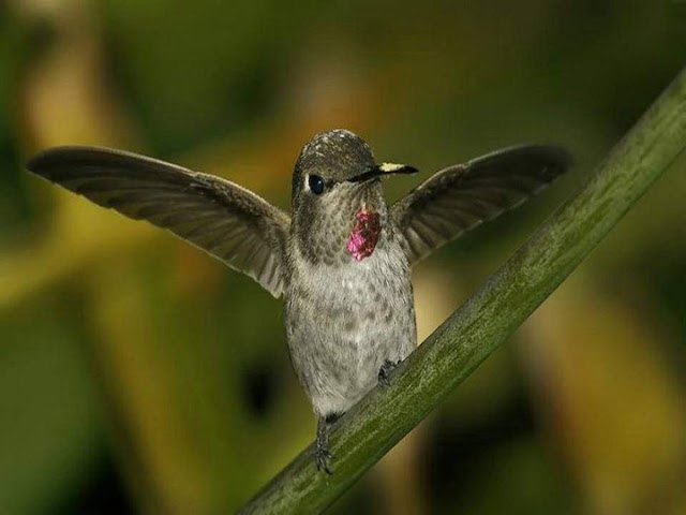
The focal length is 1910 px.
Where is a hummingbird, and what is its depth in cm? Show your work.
Pixel: (318, 240)
Edges: (31, 167), (563, 172)
Span in pixels = sqrt((563 - 31)^2 + (172 - 167)^2) = 532 px
Actual span: about 10.8 cm
Depth = focal length * actual span / span in pixels = 1910 * 10.8 / 532 = 38.8 cm
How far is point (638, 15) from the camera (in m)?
0.485
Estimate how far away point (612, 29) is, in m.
0.487
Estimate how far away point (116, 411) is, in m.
0.429
